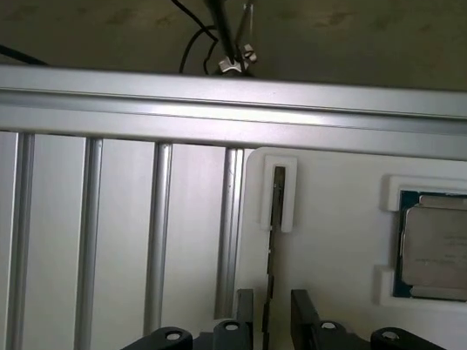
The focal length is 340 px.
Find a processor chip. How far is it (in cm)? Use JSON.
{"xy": [446, 229], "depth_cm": 16.3}
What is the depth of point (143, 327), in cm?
19.1
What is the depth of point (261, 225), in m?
0.161
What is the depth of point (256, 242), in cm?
18.1
